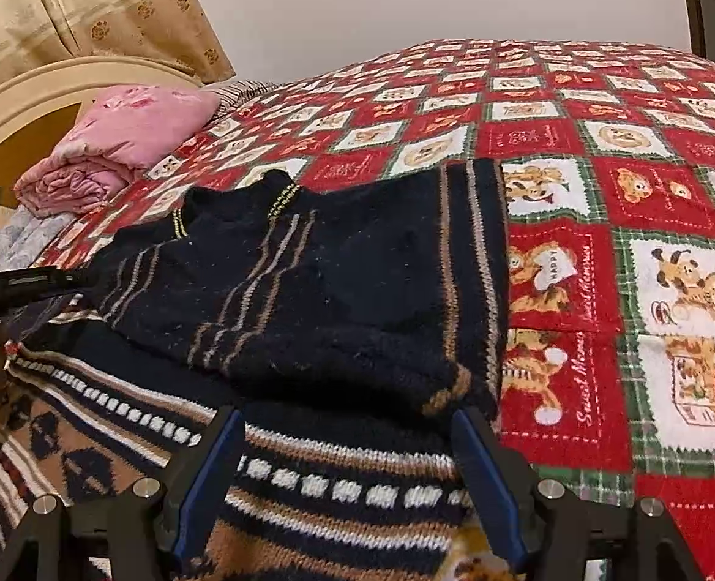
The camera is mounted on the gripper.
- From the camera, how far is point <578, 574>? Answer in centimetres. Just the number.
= 4.4
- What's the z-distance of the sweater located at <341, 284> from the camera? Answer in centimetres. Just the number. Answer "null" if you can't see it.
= 19.6
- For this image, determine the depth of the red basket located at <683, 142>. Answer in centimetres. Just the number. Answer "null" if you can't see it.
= null
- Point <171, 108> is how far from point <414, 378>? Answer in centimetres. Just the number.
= 111.0
